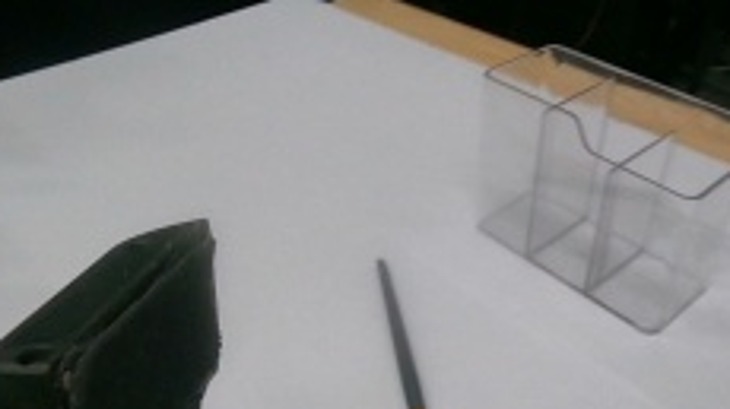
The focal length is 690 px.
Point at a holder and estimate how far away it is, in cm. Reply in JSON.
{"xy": [614, 179], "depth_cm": 32.1}
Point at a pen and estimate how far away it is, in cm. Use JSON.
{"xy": [407, 378], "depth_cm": 32.2}
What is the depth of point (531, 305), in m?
0.37
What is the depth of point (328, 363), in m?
0.34
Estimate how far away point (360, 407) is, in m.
0.32
